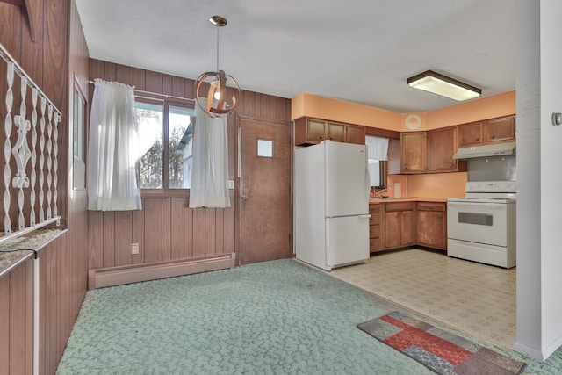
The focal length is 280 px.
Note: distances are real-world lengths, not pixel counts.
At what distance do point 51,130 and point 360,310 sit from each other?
2542 mm

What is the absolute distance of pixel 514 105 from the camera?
12.8 feet

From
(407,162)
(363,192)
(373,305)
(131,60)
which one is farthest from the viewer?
(407,162)

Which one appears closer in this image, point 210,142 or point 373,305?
point 373,305

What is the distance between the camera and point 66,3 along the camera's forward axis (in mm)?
1870

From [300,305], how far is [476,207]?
3.06 meters

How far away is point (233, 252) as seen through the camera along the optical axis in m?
3.77

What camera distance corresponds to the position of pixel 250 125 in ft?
12.9

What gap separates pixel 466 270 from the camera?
357 cm

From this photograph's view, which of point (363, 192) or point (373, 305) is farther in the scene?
point (363, 192)

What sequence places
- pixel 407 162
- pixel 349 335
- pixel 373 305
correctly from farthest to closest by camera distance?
pixel 407 162, pixel 373 305, pixel 349 335

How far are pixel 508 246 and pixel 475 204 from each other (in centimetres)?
66

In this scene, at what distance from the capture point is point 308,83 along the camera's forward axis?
3693mm

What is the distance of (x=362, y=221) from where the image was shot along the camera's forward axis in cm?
387

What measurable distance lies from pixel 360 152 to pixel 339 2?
6.85ft

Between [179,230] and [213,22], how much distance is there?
231cm

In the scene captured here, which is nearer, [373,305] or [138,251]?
[373,305]

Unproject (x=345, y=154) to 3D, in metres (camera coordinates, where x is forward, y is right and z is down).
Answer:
(3.71, 0.86, -0.45)

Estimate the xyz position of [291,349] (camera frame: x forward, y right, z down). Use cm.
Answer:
(184, 7, 108)

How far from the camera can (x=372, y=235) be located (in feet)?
14.2

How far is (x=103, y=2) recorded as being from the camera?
208cm

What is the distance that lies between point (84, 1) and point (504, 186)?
5348 millimetres

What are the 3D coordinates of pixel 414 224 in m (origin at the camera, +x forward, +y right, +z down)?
(4.82, 2.31, 0.64)
